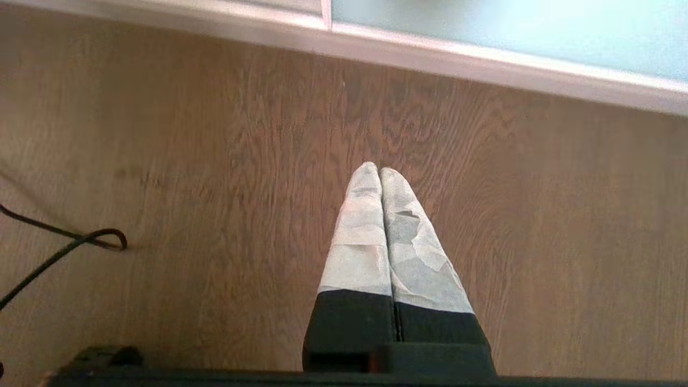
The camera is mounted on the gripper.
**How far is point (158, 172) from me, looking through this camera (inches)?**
23 inches

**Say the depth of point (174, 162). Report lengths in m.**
0.58 meters

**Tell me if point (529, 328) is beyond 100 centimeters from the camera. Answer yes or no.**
No

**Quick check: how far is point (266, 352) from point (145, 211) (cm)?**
31 centimeters

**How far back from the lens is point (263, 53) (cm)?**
59 centimeters

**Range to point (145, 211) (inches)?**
23 inches

